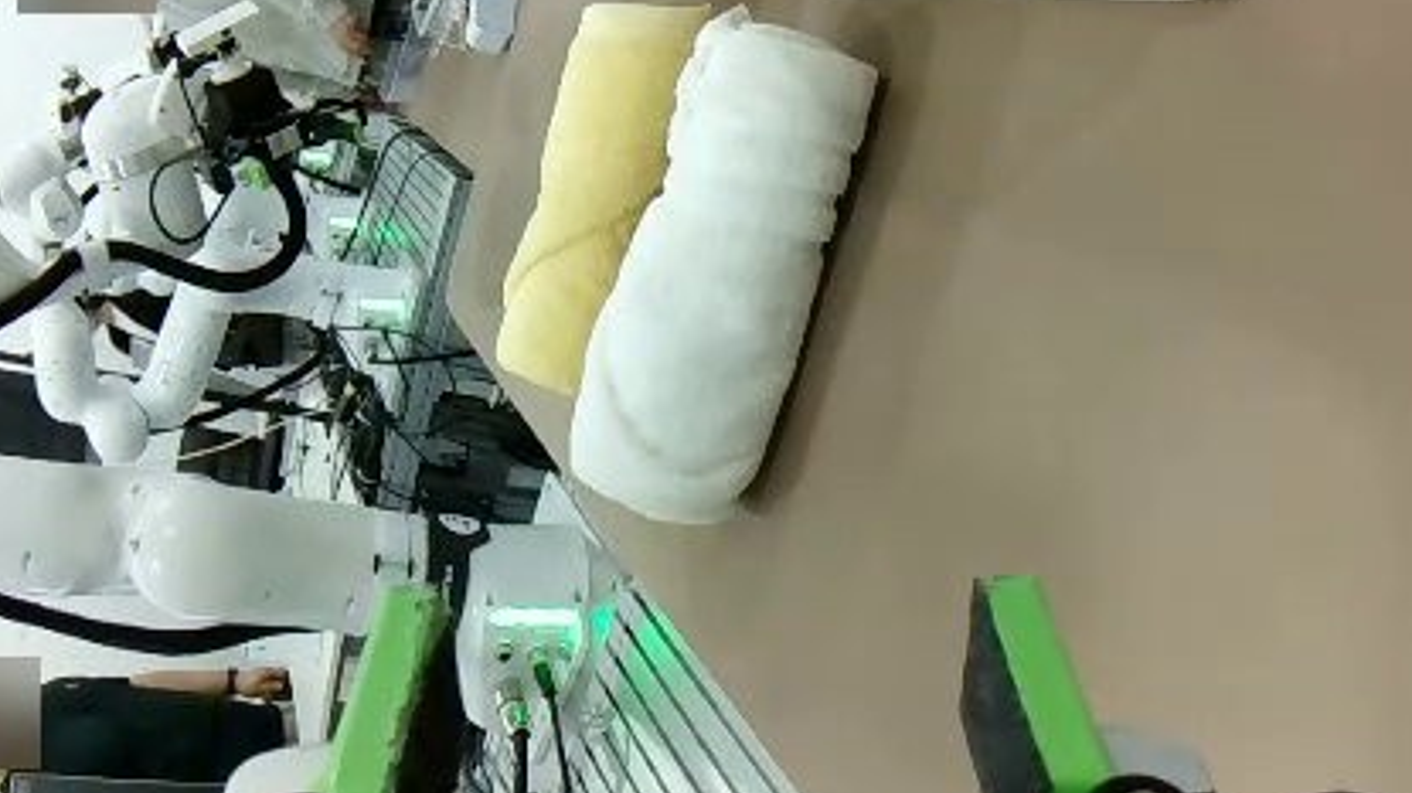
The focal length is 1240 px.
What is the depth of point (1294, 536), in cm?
28.6
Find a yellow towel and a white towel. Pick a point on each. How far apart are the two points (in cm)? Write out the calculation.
Yellow towel: at (603, 165), depth ≈ 64.8 cm
White towel: at (695, 352), depth ≈ 49.3 cm
Gap across the image ≈ 11.0 cm
Depth gap = 64.8 − 49.3 = 15.5 cm
Total distance = √(gap across the image² + depth gap²) = √(11.0² + 15.5²) = 19.0 cm
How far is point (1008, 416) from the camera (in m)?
0.398
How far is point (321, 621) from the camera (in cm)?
94.4
